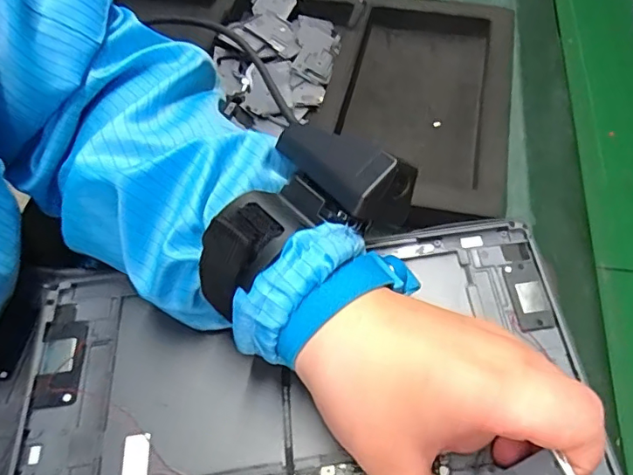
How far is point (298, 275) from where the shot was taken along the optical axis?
202 millimetres

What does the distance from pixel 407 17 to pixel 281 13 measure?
0.108 m

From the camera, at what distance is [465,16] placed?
0.418 metres

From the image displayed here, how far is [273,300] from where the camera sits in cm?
20.2

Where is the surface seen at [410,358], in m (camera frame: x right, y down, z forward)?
(0.034, 0.043, 0.182)

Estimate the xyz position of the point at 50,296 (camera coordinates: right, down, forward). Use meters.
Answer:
(-0.133, 0.029, 0.286)

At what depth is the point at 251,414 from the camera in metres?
0.247

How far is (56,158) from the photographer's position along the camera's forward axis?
28.0cm

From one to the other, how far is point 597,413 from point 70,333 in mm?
242

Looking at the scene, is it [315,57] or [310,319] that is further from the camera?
[315,57]

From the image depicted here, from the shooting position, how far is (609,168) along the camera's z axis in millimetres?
367

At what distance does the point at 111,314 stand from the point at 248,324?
4.16 inches

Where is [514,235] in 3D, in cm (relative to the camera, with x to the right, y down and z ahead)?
(11.1, -0.1, 27.5)

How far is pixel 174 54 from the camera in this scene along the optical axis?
0.947ft

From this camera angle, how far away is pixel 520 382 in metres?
0.174

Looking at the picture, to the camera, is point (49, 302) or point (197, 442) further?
point (49, 302)

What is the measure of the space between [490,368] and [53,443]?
19.6cm

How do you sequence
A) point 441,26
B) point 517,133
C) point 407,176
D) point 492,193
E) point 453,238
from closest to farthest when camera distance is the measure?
point 407,176 < point 453,238 < point 492,193 < point 517,133 < point 441,26

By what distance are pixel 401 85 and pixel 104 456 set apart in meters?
0.316

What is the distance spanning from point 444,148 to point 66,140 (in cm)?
23.5

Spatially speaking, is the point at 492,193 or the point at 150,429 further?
the point at 492,193

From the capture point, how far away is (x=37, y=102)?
0.842ft

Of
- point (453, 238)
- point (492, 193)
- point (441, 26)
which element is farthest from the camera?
point (441, 26)
